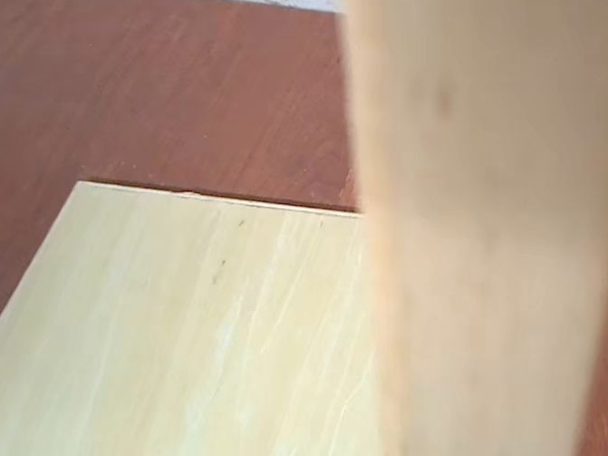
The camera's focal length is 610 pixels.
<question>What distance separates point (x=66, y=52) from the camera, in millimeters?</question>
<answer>560 mm</answer>
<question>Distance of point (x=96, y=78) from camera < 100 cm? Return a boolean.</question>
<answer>True</answer>
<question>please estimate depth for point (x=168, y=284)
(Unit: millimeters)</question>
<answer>419 mm</answer>
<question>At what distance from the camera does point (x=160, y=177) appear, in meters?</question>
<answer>0.465 m</answer>
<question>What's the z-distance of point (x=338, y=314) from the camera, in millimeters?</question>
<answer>370 mm</answer>
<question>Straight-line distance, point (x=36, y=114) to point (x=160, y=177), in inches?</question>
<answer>5.2 in</answer>
